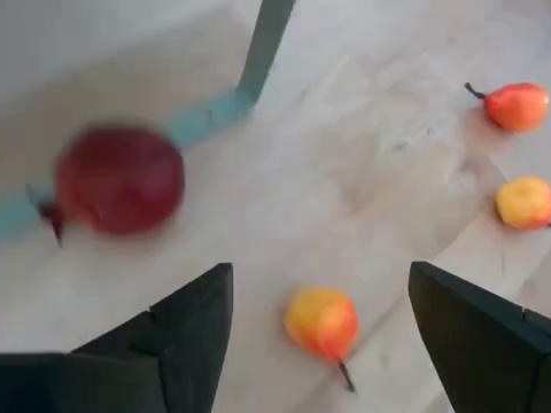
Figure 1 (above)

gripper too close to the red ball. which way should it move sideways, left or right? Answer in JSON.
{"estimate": "right"}
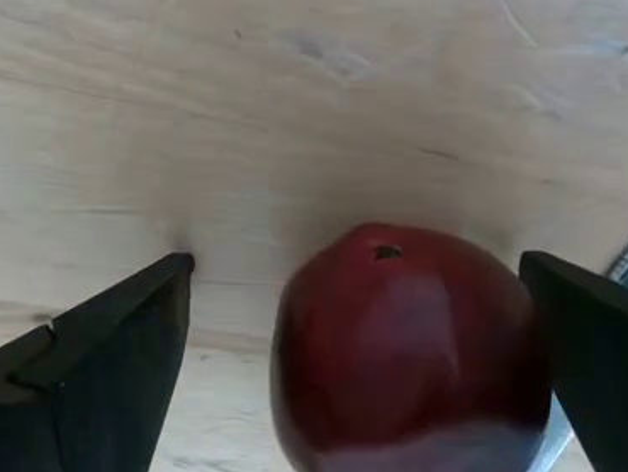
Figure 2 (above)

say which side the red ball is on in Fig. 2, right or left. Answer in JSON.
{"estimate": "right"}
